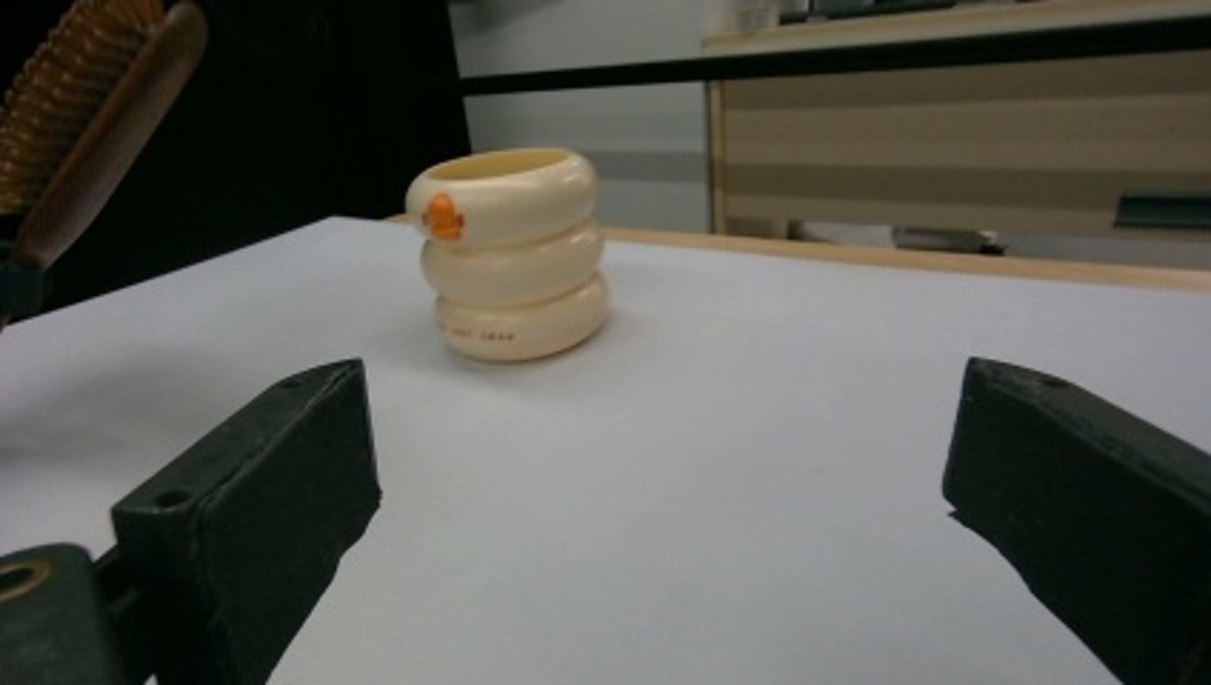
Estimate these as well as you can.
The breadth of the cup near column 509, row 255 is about 9.8 centimetres.
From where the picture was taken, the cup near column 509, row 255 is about 31.3 centimetres away.
